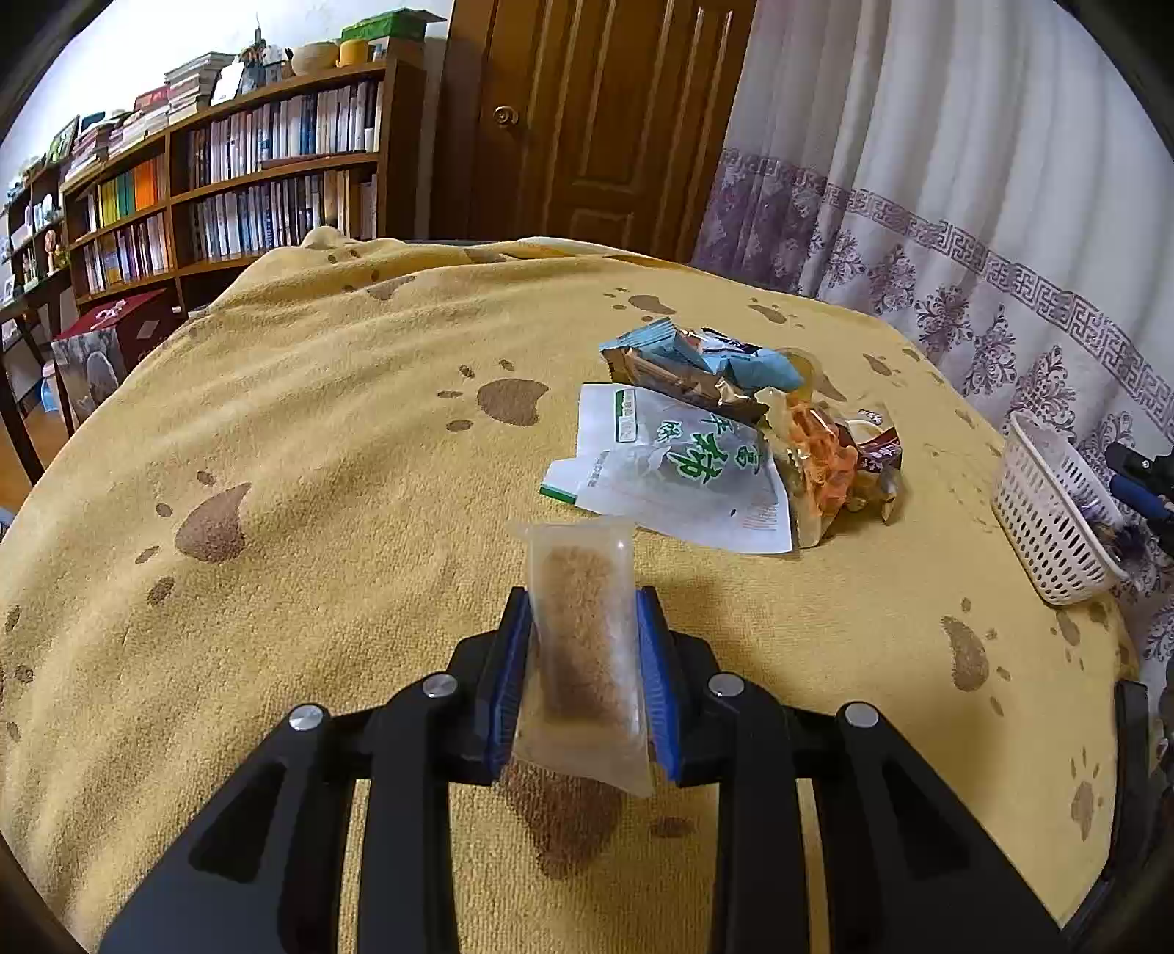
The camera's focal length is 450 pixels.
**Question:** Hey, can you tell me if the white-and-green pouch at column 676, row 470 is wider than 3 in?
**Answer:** no

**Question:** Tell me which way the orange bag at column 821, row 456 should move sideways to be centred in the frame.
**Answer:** left

